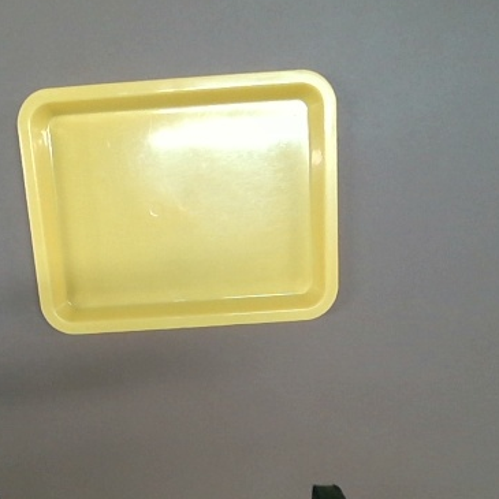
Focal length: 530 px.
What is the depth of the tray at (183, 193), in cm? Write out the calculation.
Physical size ≈ 33.1 cm
Edges: (29, 212), (336, 193)
Size in the image = √((336 − 29)² + (212 − 193)²) = 308 px
Depth = focal length × physical size ÷ size in the image = 530 × 33.1 ÷ 308 = 57.0 cm
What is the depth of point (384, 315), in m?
0.61
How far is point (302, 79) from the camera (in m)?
0.54
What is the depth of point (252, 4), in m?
0.54
